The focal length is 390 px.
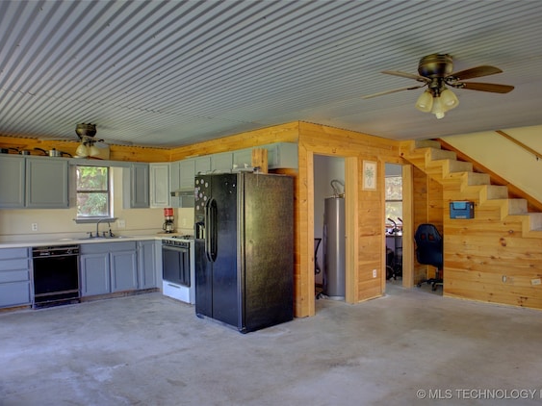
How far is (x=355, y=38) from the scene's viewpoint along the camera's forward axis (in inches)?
95.1

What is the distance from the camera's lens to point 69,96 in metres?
3.74

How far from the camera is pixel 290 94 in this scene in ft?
11.8

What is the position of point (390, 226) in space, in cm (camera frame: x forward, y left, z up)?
(797, -245, -48)

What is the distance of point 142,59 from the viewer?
275cm

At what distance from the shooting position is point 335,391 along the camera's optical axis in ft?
9.40

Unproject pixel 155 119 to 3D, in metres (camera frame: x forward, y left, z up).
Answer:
(4.75, 1.38, 1.00)

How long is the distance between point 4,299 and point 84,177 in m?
2.10

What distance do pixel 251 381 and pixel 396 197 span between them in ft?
20.2

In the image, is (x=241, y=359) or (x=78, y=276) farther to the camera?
(x=78, y=276)

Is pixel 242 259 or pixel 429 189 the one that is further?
pixel 429 189

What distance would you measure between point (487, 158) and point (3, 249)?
700cm

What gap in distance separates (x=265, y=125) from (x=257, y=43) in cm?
258

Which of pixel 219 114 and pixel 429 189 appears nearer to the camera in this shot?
pixel 219 114

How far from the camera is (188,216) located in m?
7.09

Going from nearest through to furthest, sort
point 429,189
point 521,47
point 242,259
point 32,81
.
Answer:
point 521,47, point 32,81, point 242,259, point 429,189

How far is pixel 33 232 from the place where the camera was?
5.94 m

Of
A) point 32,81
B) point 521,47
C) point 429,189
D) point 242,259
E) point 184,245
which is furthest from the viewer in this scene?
point 429,189

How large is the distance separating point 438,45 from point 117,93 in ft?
8.93

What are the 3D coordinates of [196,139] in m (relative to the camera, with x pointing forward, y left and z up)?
(6.12, 1.15, 0.99)

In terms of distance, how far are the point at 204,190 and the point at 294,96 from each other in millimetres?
1656

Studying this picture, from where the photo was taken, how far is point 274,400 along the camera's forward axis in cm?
275

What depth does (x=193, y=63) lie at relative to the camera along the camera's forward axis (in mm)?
2847
